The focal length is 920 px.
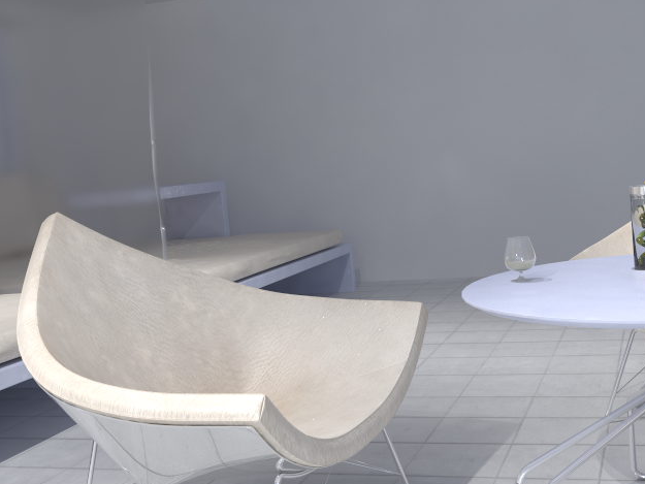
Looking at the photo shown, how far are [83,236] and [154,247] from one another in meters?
1.60

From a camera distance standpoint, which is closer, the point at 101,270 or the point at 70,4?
the point at 101,270

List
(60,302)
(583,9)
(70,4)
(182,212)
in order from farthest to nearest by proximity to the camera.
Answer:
(182,212) > (583,9) > (70,4) > (60,302)

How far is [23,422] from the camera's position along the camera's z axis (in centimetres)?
329

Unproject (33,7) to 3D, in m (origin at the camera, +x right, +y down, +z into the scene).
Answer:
(-1.14, -0.92, 3.67)

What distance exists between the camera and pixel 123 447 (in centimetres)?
163

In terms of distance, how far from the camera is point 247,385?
2.17 meters

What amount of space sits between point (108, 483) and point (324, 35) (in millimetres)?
4022

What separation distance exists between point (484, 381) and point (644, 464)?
0.99 metres

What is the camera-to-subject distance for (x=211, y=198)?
5869 mm

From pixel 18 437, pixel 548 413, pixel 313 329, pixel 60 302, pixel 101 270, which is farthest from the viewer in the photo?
pixel 18 437

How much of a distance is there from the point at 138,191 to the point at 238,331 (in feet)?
5.01

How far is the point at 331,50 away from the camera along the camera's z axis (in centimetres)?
597

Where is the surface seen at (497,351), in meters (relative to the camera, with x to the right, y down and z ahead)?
(0.71, 0.44, 3.65)

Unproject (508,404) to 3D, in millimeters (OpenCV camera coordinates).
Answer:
(593, 517, 2897)

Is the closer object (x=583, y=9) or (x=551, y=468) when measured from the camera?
(x=551, y=468)

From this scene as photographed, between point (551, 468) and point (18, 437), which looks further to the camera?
point (18, 437)

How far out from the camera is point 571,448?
2422 millimetres

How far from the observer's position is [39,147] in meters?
3.76

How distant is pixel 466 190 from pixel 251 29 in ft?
5.95

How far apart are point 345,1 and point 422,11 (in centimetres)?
52

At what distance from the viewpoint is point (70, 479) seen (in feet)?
8.56

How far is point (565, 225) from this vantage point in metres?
5.57
